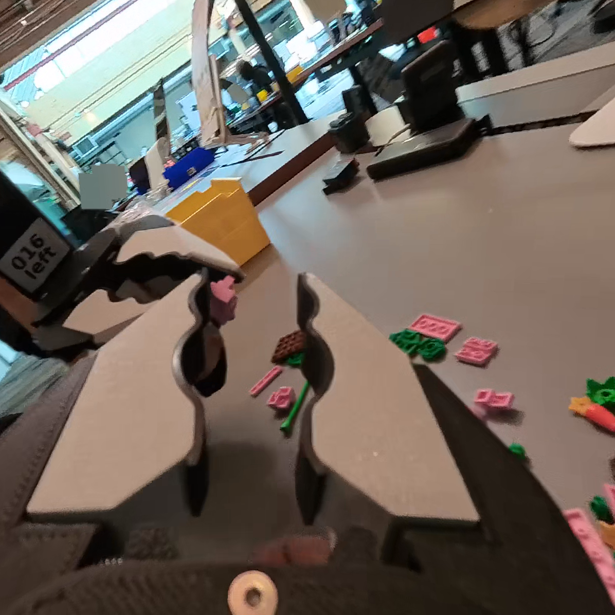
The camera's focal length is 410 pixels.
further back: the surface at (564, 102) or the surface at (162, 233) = surface at (564, 102)
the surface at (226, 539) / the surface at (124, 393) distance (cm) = 19.5
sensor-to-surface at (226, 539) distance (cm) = 23.4
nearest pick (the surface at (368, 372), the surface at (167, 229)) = surface at (368, 372)
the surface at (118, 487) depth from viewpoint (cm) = 6.2
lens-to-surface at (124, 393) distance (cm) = 8.0
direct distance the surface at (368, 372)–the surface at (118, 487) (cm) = 5.4
